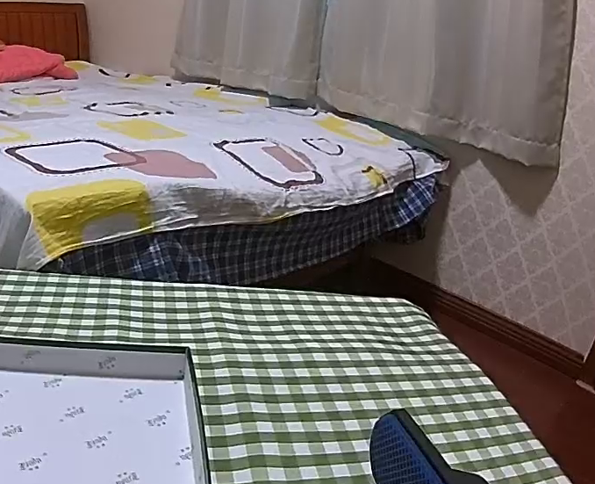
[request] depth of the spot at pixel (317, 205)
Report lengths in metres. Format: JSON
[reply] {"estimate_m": 1.25}
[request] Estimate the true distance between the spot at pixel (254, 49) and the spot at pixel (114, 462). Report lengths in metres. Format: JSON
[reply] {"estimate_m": 1.94}
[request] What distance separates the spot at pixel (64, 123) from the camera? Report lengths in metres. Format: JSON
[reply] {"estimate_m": 1.19}
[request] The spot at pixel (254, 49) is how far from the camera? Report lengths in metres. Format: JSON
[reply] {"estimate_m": 2.07}
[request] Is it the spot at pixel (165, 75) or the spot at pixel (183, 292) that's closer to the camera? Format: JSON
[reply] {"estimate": "spot at pixel (183, 292)"}
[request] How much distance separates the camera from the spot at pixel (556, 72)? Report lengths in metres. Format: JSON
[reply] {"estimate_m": 1.48}
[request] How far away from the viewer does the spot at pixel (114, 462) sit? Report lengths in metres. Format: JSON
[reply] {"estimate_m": 0.38}
